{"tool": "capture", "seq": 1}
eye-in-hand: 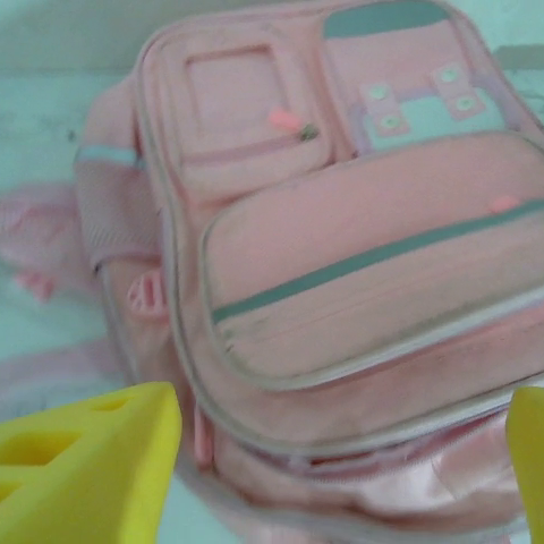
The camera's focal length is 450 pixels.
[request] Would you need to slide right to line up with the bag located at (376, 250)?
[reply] Yes
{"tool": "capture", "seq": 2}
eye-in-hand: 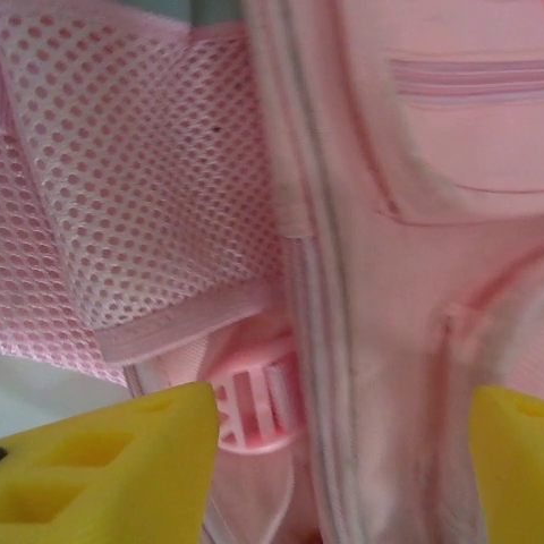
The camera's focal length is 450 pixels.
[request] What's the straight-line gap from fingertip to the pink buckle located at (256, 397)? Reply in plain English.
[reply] Straight-line range from the fingertips to the pink buckle located at (256, 397): 0.045 metres.
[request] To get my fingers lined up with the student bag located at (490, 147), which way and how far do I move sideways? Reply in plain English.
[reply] I need to move sideways to line up with the student bag located at (490, 147), and the move is 0.040 metres to the right.
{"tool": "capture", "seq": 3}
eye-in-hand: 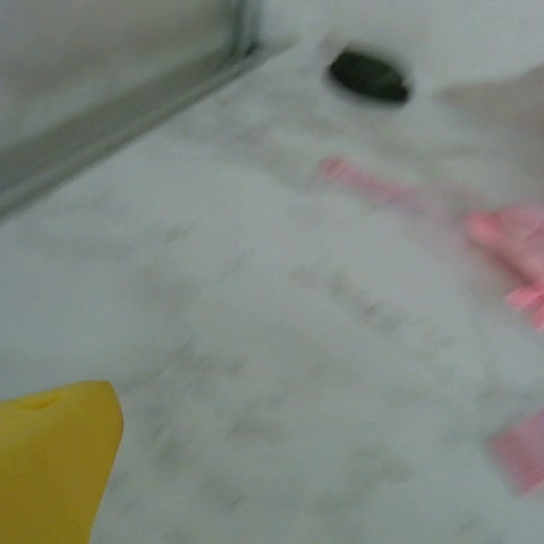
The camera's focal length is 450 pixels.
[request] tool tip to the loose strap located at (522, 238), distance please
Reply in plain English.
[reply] The loose strap located at (522, 238) lies roughly 0.222 metres from the fingertips.
